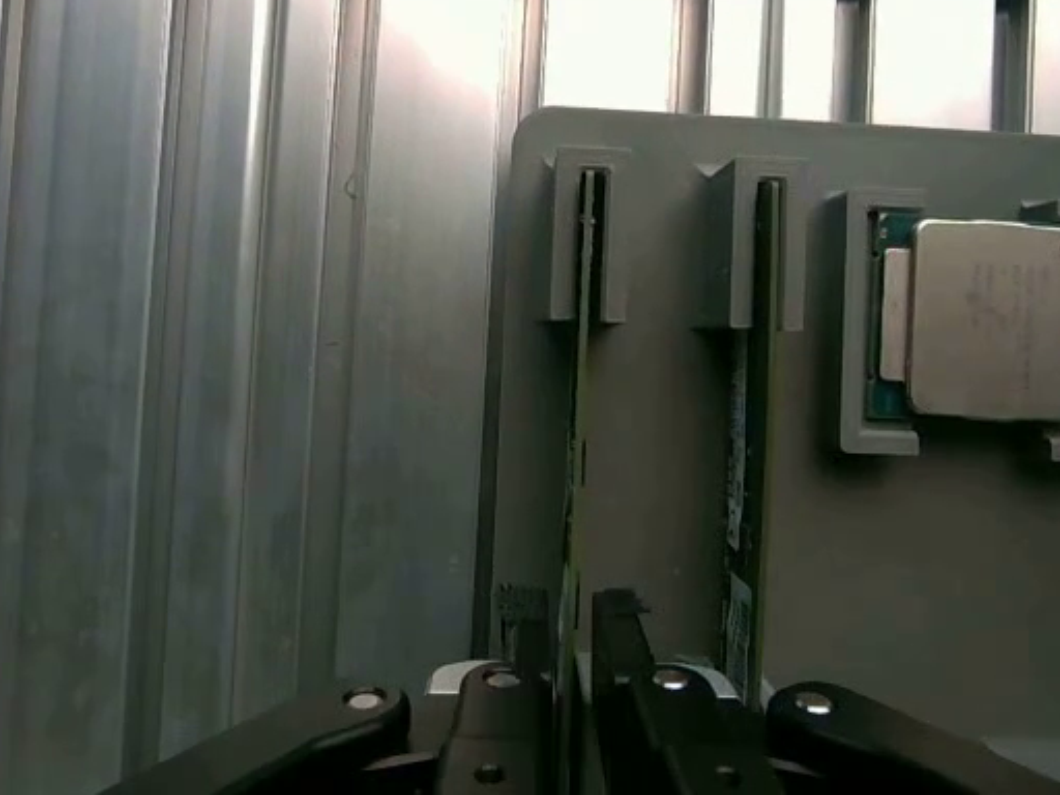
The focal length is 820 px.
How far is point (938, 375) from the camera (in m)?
0.174
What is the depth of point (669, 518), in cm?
18.4
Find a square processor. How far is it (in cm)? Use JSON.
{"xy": [994, 288], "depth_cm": 17.4}
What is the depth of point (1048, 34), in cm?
19.9
